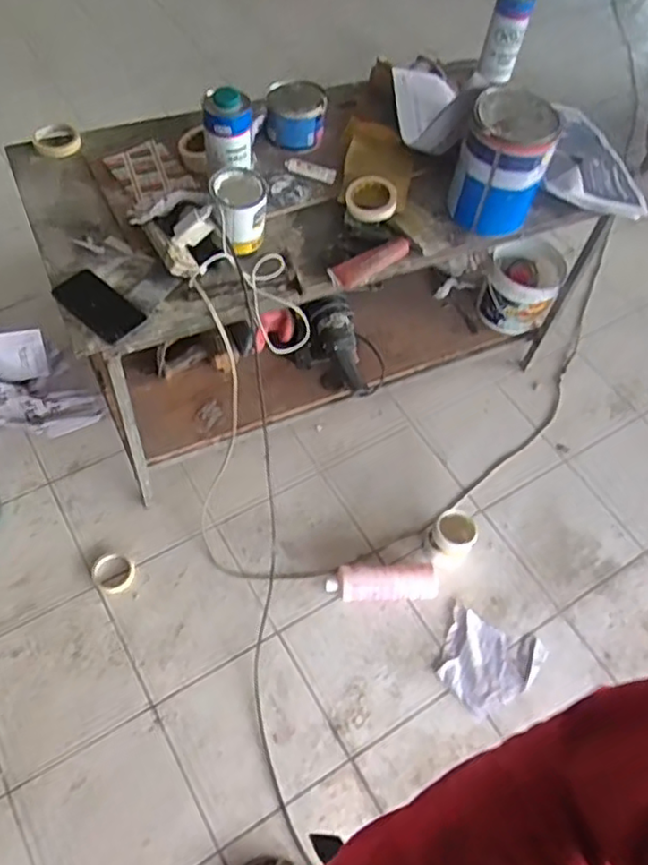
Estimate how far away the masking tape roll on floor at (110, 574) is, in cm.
147.7
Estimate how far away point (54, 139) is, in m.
1.36
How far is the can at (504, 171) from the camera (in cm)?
127.1
